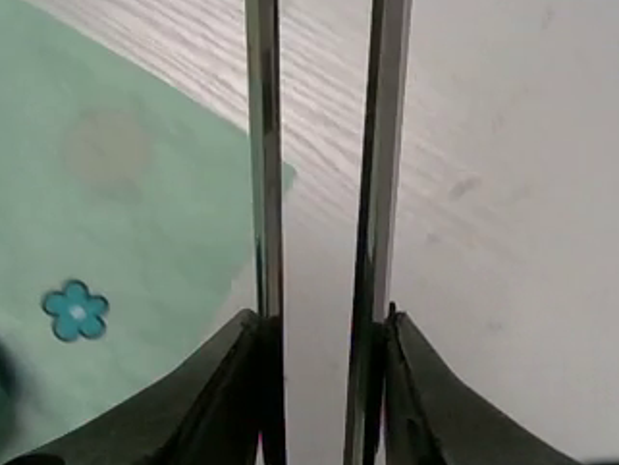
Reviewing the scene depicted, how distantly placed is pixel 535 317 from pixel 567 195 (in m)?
0.054

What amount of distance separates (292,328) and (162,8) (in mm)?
142

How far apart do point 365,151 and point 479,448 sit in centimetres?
24.1

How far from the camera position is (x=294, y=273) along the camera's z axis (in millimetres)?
317

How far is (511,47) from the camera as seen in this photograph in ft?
1.030

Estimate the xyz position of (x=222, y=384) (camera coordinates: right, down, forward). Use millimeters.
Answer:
(-12, 21, 105)

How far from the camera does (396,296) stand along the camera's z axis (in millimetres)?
318

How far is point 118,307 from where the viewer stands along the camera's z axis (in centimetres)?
31.7

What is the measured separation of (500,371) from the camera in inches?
12.51

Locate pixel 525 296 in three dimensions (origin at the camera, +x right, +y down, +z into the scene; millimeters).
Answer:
(92, 27, 317)

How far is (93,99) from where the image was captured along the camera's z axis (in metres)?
0.315

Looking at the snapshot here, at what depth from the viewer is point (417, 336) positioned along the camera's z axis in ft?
0.420

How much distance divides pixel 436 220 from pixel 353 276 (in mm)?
42

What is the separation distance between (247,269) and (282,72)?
0.083 m

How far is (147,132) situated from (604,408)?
0.227m

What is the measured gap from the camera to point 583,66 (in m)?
0.314

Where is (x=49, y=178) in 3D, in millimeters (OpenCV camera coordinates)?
(-106, -22, 316)

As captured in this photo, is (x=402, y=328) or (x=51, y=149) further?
(x=51, y=149)

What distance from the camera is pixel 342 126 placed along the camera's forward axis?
1.035 ft

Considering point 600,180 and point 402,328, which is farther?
point 600,180
